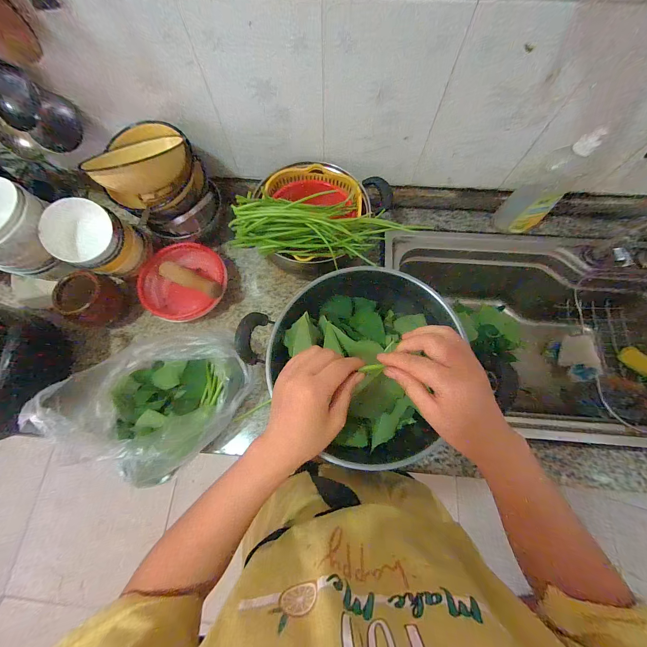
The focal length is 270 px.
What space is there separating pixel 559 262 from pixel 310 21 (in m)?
0.733

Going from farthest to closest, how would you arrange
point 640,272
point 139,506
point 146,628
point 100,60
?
1. point 640,272
2. point 139,506
3. point 100,60
4. point 146,628

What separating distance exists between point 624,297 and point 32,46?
133.1 centimetres

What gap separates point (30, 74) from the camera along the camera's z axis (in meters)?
0.448

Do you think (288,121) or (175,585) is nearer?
(175,585)

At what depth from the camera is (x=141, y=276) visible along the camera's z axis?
577 mm

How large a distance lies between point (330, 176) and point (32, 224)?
0.561 meters

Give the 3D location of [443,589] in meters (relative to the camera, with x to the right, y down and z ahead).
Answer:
(0.097, 0.216, 0.220)

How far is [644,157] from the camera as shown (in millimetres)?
557

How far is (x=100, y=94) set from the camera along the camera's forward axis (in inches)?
19.31

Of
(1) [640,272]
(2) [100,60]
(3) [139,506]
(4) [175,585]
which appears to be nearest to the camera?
(4) [175,585]

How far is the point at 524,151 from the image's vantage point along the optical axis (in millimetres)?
556

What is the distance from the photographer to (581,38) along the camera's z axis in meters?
0.380

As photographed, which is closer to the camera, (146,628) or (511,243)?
(146,628)

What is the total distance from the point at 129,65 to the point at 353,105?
1.241 ft

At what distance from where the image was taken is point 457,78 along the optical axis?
43.9cm

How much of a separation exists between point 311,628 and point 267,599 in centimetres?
4.9

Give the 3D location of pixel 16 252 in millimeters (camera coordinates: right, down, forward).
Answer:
(-547, -126, 484)

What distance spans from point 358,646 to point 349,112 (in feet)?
2.202

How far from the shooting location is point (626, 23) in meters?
0.364

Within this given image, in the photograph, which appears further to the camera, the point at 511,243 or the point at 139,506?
the point at 511,243

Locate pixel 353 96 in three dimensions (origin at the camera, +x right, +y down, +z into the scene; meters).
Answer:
(0.052, -0.393, 0.471)

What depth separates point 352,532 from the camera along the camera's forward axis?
0.898 feet
